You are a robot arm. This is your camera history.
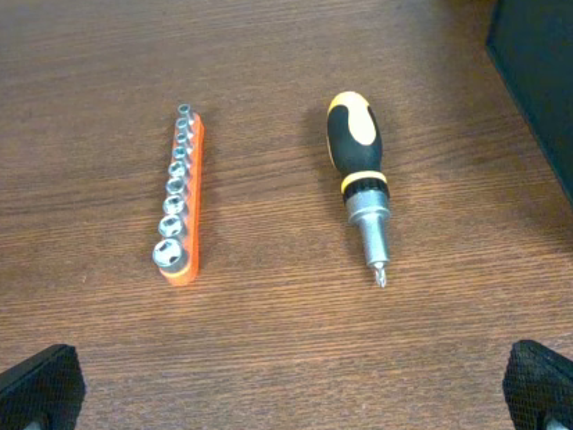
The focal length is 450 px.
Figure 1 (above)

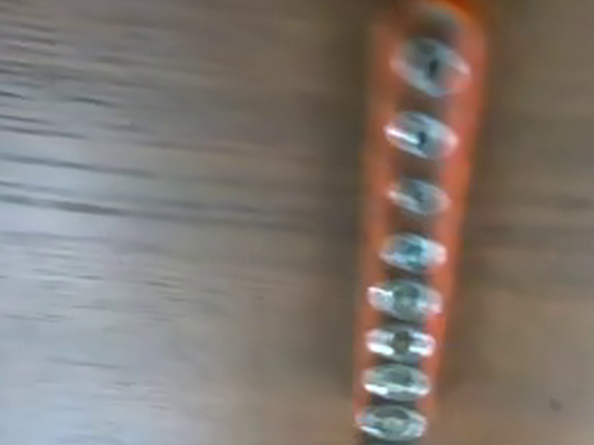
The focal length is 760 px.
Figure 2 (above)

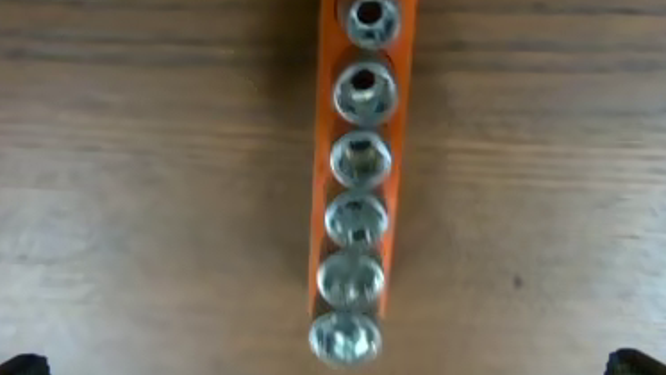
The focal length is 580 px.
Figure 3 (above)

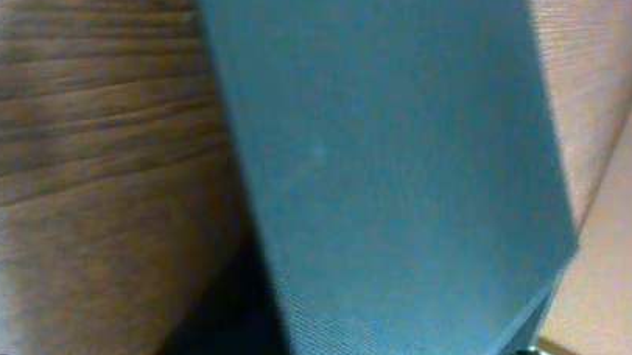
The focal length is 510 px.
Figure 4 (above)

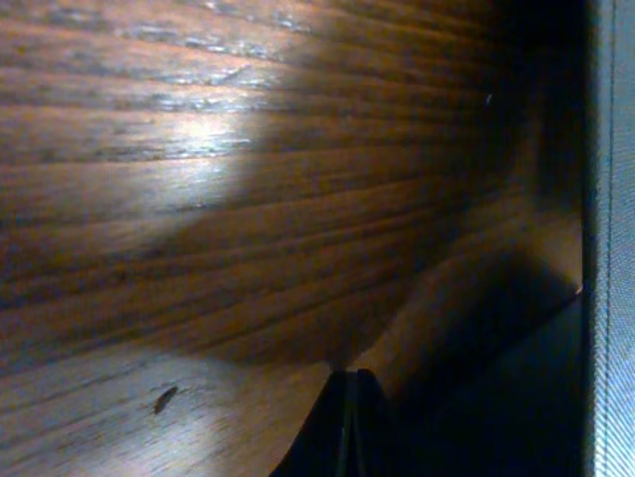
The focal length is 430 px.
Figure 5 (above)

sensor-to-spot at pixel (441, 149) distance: 8.2 centimeters
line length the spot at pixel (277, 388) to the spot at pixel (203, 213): 4.8 centimeters
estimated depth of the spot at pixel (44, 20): 3.8 centimeters
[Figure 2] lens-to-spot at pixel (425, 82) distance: 12.0 centimeters
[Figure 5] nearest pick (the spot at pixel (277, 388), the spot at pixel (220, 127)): The spot at pixel (220, 127)
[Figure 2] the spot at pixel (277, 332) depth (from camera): 18.8 centimeters
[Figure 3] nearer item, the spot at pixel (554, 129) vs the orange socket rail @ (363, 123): The orange socket rail @ (363, 123)
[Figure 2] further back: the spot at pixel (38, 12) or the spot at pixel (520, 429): The spot at pixel (520, 429)
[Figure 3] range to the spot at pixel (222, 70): 12.0 centimeters
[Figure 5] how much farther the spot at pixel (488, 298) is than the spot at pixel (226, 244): 8.2 centimeters
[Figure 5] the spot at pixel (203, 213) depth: 5.7 centimeters
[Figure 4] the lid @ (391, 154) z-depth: 15.2 centimeters
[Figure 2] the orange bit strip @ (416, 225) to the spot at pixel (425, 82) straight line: 2.9 centimeters
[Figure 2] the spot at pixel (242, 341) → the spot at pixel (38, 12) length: 8.9 centimeters
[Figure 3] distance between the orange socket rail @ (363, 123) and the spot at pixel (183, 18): 4.3 centimeters
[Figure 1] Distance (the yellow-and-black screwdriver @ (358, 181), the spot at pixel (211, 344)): 11.1 centimeters
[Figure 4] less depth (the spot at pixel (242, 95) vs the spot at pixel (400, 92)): The spot at pixel (242, 95)
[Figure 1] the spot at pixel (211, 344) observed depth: 22.2 centimeters
